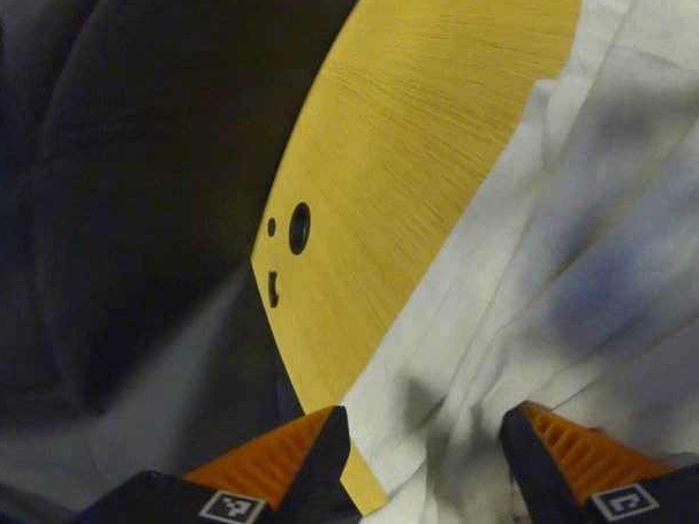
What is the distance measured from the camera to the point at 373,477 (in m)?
0.224

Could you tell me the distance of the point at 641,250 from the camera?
9.4 centimetres

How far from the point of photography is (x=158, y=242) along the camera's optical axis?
415mm

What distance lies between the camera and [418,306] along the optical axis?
206 millimetres

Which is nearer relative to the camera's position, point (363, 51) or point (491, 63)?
point (491, 63)

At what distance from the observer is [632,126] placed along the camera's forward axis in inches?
3.87

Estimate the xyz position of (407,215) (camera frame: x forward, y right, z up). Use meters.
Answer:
(0.228, 0.036, 0.033)

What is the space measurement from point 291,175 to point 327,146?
96 millimetres

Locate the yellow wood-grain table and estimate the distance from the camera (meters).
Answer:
[422,82], 0.228 meters

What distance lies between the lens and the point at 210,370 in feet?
1.750

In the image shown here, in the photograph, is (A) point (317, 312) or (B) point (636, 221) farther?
(A) point (317, 312)

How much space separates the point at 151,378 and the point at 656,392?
59.8 cm

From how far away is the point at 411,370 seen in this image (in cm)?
20.4

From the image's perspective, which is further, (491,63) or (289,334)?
(289,334)

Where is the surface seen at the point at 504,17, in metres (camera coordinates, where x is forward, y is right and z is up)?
(0.161, 0.085, 0.168)

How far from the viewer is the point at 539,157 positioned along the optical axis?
5.50 inches

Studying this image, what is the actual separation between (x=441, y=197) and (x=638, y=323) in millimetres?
133

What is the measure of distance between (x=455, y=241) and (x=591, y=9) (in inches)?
6.18
